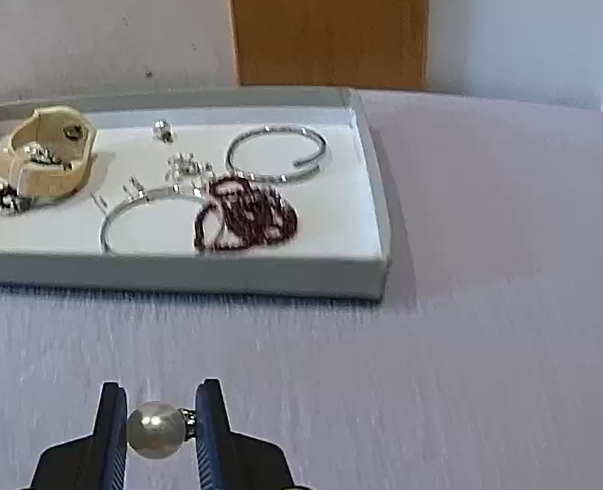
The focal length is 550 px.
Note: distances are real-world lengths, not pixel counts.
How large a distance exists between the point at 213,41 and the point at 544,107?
0.300 metres

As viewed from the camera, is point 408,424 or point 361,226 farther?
point 361,226

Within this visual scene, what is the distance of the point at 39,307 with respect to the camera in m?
0.250

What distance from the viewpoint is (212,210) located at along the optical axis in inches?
12.35

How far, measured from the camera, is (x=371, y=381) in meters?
0.225

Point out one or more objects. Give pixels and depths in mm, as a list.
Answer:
- tray [128,280]: 251 mm
- table [564,351]: 239 mm
- pearl earring [156,429]: 114 mm

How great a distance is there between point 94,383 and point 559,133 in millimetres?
390

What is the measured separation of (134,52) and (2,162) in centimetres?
20.6

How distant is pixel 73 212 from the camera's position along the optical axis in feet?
1.030

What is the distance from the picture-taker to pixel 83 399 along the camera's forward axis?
20.9 cm

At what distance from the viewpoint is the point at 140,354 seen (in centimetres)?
23.1

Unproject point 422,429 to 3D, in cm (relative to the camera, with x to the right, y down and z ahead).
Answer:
(5.1, 7.1, 20.7)

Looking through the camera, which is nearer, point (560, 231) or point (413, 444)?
point (413, 444)

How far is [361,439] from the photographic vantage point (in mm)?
203

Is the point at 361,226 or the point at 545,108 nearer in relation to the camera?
the point at 361,226

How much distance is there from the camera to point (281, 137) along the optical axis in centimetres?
38.4

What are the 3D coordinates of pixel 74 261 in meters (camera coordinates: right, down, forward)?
(-0.106, 0.007, 0.242)

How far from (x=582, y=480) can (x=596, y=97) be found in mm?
401
